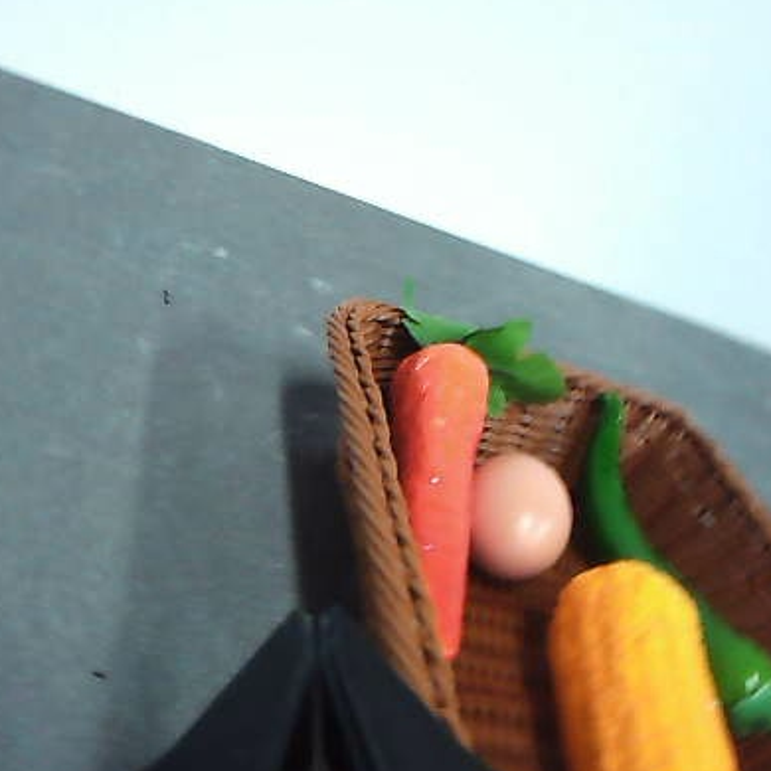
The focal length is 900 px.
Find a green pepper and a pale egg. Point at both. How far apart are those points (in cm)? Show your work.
Green pepper: pixel (742, 671), depth: about 30.9 cm
Pale egg: pixel (520, 516), depth: about 33.7 cm
Offset across the image: about 8.5 cm
Depth offset = 33.7 - 30.9 = 2.8 cm
Total distance = sqrt(offset across the image^2 + depth offset^2) = sqrt(8.5^2 + 2.8^2) = 8.9 cm
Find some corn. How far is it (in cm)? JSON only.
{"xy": [653, 728], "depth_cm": 25.4}
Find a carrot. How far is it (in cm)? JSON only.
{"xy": [439, 461], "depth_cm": 33.7}
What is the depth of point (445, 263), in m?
0.70
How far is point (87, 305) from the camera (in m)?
0.43
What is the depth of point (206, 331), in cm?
45.9
